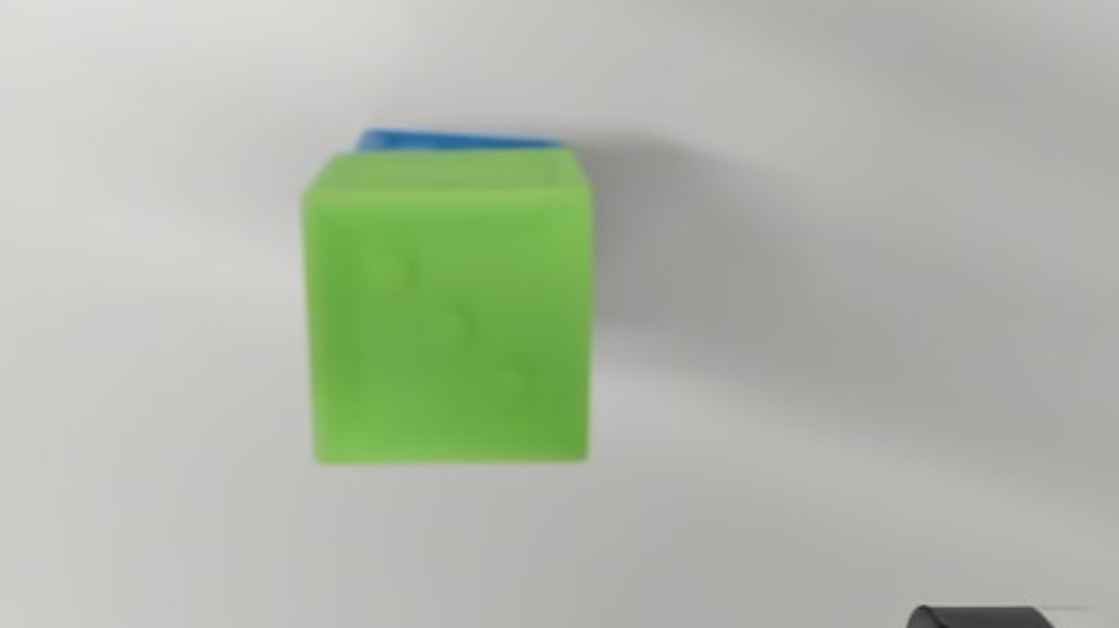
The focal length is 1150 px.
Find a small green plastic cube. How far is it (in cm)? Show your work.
Location: (446, 254)
Opposite edges: (310, 307), (591, 304)
Size in the image = sqrt((591 - 310)**2 + (307 - 304)**2) = 281 px
Physical size ~ 5.2 cm
Distance = focal length * physical size / size in the image = 1150 * 5.2 / 281 = 21.3 cm
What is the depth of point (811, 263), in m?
0.321
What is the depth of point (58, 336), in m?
0.326
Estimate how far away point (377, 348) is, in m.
0.217
